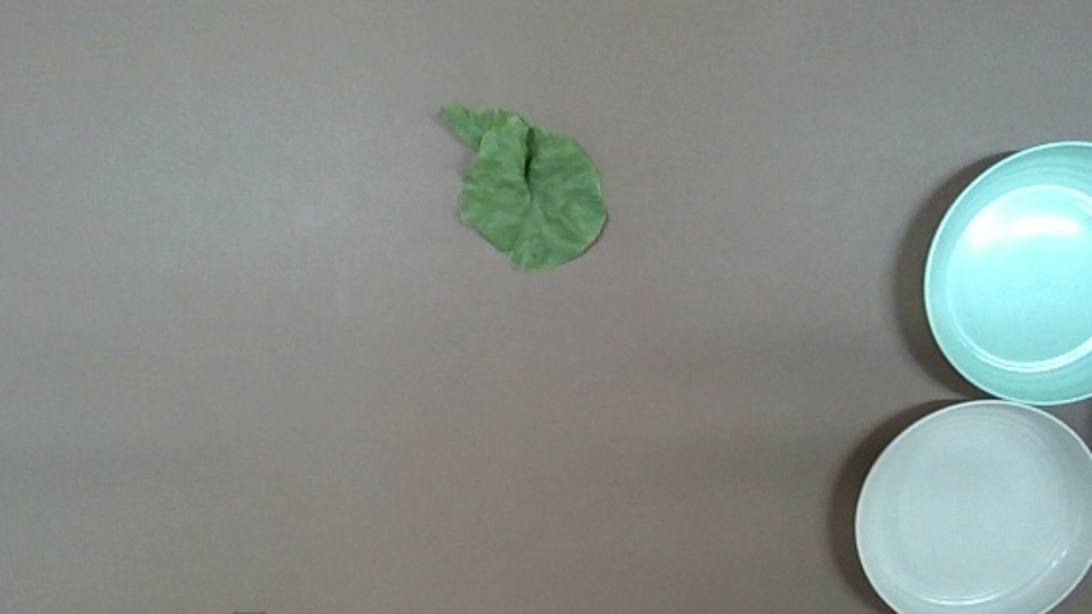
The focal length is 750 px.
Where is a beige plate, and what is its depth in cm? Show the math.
Position in the image: (981, 514)
Edge pixels: (890, 607), (1069, 428)
Size in pixels = √((1069 - 890)² + (607 - 428)²) = 253 px
True size ≈ 19.9 cm
Depth = focal length × true size / size in pixels = 750 × 19.9 / 253 = 59.0 cm
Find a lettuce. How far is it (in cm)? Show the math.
Position in the image: (533, 194)
Edge pixels: (514, 112), (544, 267)
Size in pixels = √((544 - 514)² + (267 - 112)²) = 158 px
True size ≈ 12.0 cm
Depth = focal length × true size / size in pixels = 750 × 12.0 / 158 = 57.0 cm
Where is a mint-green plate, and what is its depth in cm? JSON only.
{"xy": [1042, 271], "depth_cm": 57.9}
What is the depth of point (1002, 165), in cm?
54.7
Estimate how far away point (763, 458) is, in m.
0.618
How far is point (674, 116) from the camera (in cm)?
57.6
